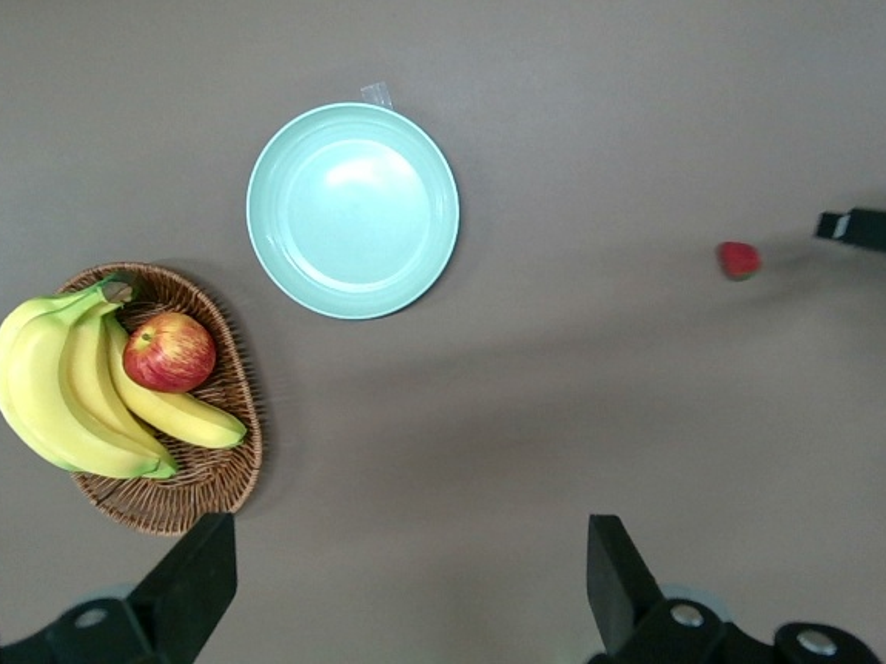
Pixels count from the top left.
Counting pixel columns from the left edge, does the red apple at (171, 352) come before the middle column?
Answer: Yes.
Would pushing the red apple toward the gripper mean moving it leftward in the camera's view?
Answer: No.
